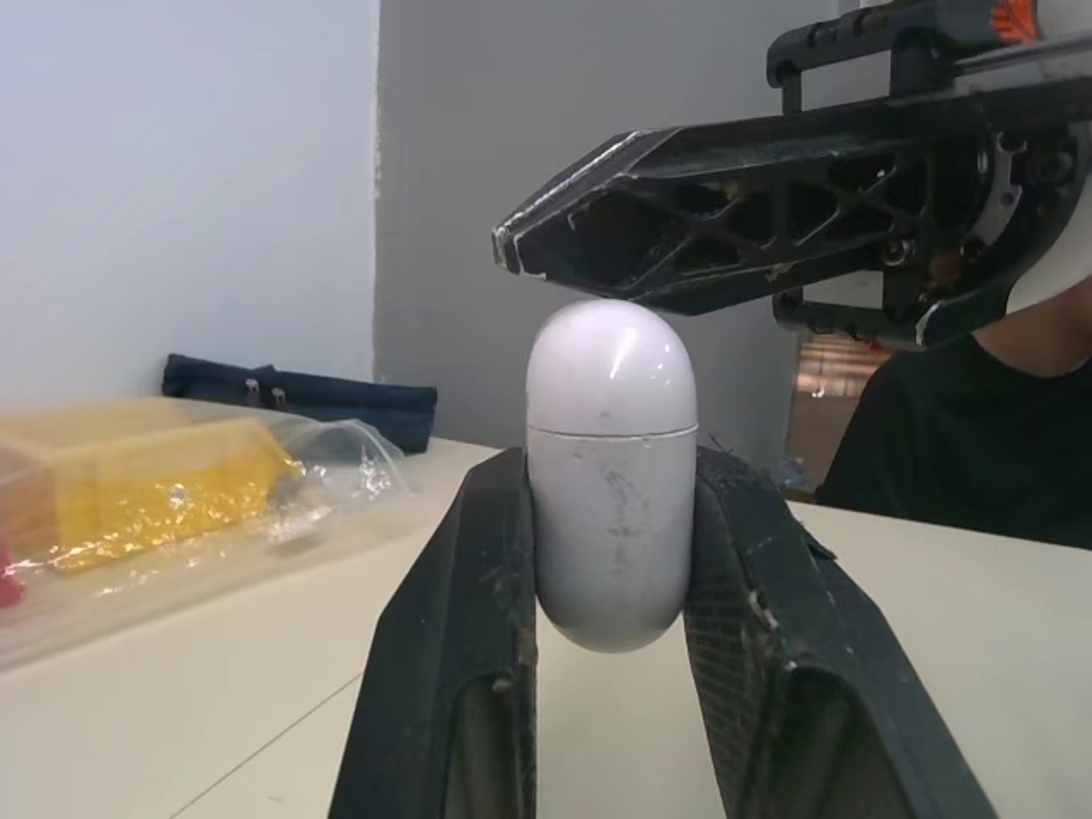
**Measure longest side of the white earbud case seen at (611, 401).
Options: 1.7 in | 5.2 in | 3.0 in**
1.7 in

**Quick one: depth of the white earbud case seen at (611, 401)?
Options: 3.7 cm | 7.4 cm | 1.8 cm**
7.4 cm

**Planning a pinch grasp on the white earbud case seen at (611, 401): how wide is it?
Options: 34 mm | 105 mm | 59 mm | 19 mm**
19 mm

